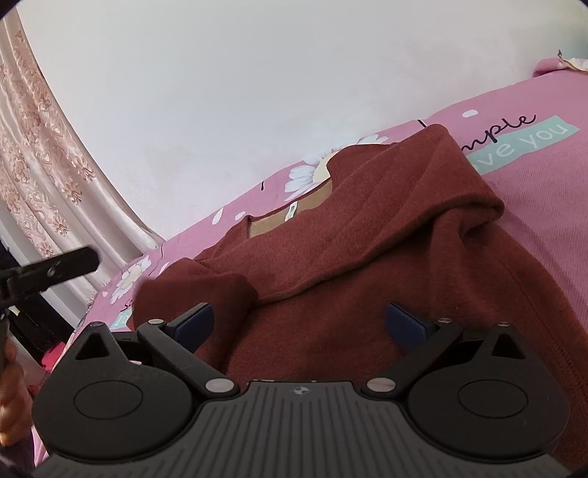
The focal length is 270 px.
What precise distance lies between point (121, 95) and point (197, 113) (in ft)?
0.63

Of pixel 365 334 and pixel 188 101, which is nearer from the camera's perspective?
pixel 365 334

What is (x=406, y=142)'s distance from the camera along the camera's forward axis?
25.5cm

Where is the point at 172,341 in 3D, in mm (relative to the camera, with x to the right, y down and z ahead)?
(-41, 31, 76)

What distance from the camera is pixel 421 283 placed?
143mm

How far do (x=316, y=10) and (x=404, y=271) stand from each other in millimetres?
414

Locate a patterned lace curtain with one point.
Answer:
(40, 147)

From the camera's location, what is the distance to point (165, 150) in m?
0.48

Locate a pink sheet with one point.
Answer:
(544,206)

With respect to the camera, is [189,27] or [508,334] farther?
[189,27]

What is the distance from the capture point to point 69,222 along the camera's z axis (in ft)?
2.39

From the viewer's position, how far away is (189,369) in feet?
0.20

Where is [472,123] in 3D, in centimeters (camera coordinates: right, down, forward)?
(20.2, -14.1, 25.8)

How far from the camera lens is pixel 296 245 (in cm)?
25.7

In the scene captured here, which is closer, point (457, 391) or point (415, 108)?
point (457, 391)

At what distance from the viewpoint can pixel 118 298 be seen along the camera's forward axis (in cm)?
57.4

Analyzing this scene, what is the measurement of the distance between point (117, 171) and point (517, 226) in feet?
2.29

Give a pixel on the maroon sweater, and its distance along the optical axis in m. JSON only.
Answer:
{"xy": [349, 257], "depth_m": 0.197}

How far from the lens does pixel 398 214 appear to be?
0.18m

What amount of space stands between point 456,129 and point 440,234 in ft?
0.68
